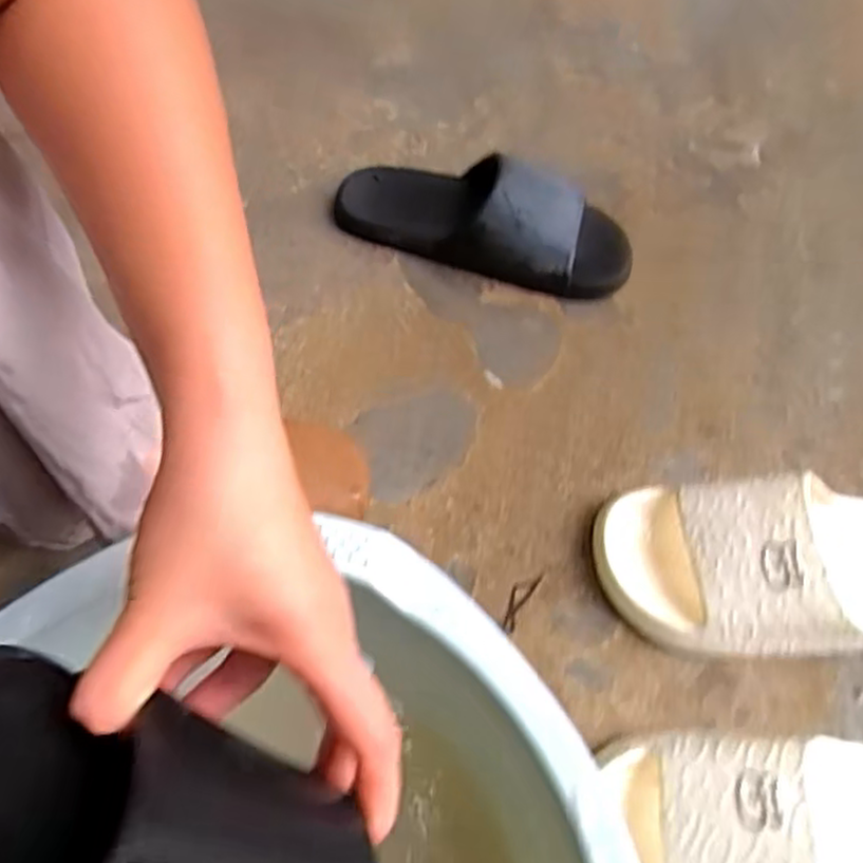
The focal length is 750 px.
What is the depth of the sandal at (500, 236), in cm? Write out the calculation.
Endpoints: (341, 182), (632, 265)
Actual size ≈ 26.3 cm
Size in pixels = √((632 - 341)² + (265 - 182)²) = 303 px
Distance = focal length · actual size / size in pixels = 750 · 26.3 / 303 = 65.1 cm
